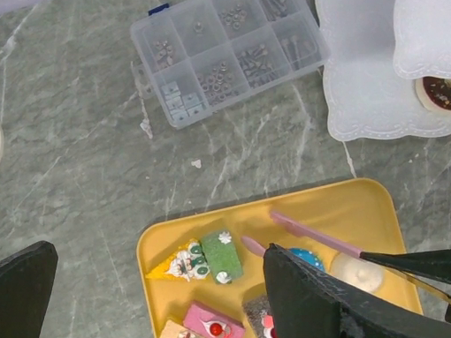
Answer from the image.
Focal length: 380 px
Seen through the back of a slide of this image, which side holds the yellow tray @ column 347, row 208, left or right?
left
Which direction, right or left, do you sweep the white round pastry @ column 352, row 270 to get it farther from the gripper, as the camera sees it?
right
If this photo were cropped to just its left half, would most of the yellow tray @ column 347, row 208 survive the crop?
no
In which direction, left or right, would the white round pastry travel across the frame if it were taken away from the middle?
right
